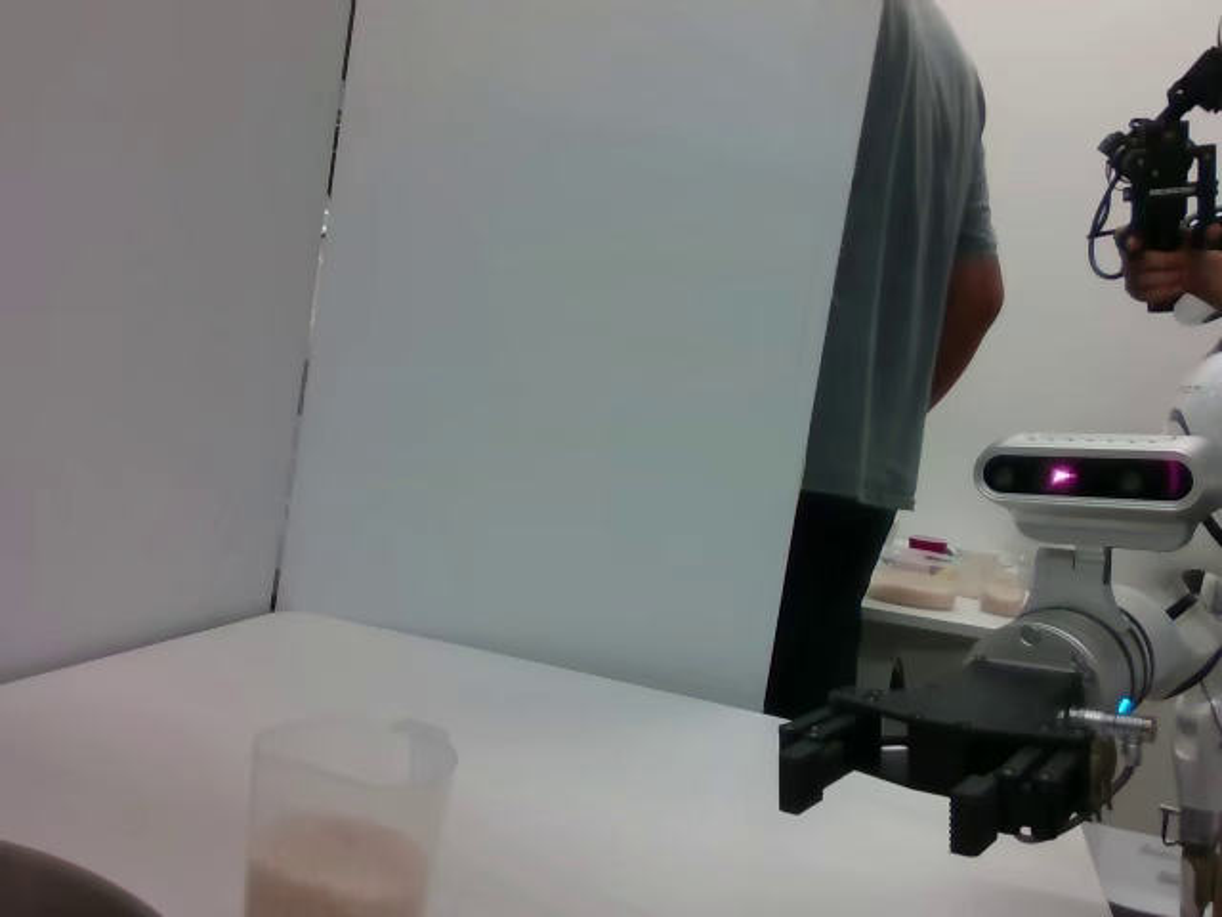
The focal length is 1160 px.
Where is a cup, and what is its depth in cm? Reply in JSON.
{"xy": [350, 793], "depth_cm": 35.6}
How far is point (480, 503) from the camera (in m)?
0.90
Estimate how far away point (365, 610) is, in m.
0.93
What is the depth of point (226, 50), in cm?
75.7
